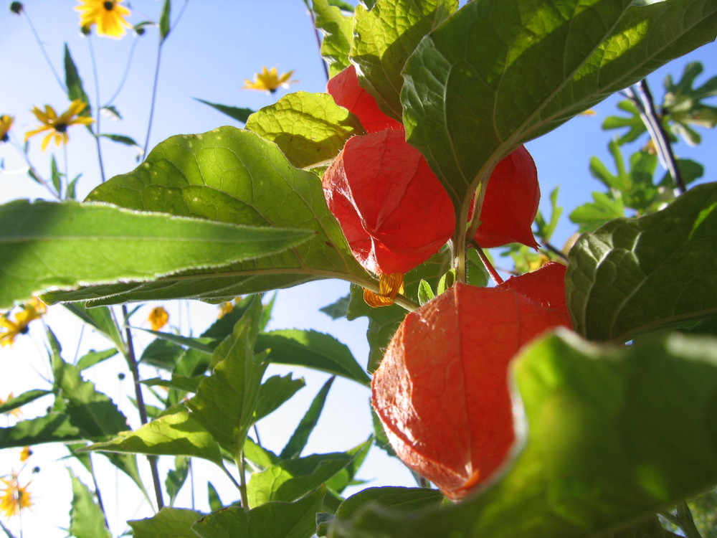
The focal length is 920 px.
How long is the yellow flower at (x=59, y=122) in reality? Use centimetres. Measured along its longest side, the yellow flower at (x=59, y=122) is about 6.5 cm.
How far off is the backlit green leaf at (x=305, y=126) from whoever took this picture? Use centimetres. From where the picture was taken, the backlit green leaf at (x=305, y=126) is about 30.2 cm away.
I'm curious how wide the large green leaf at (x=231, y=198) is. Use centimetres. The true width of the large green leaf at (x=231, y=198) is 5.2 cm.
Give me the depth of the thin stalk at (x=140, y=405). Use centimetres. The camera sees the thin stalk at (x=140, y=405) at a depth of 60.6 cm.
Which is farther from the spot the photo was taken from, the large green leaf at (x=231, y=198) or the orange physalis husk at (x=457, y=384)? Of the two, the large green leaf at (x=231, y=198) and the orange physalis husk at (x=457, y=384), the farther is the large green leaf.
